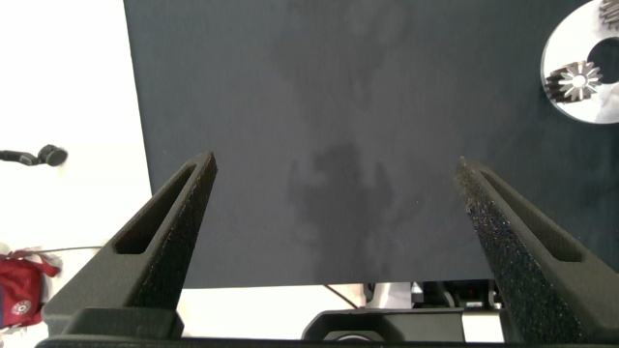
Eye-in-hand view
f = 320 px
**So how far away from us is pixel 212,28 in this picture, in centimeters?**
Roughly 40.0 centimetres.

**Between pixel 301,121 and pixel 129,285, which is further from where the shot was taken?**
Pixel 301,121.

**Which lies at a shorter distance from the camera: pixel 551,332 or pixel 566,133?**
Pixel 551,332.

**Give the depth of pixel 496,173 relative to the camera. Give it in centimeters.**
Roughly 38.8 centimetres.

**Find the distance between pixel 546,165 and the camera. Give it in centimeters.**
Roughly 38.1 centimetres.

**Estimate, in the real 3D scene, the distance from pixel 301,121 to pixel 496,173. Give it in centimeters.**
Roughly 25.3 centimetres.

